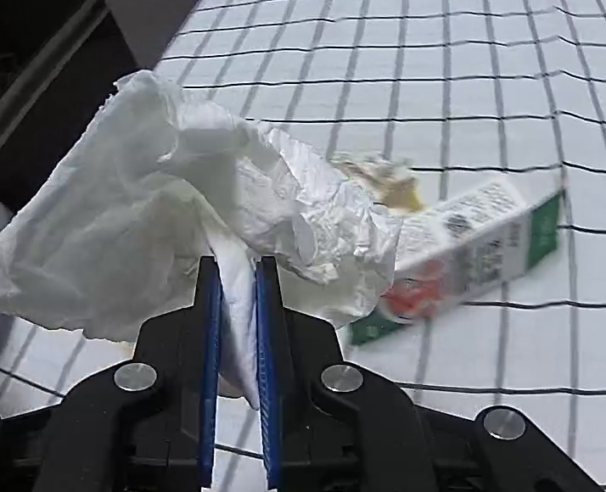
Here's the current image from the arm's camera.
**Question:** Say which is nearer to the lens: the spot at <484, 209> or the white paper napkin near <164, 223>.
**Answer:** the white paper napkin near <164, 223>

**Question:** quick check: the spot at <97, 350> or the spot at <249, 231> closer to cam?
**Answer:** the spot at <249, 231>

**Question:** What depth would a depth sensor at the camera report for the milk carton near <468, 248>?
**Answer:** 23.4 centimetres

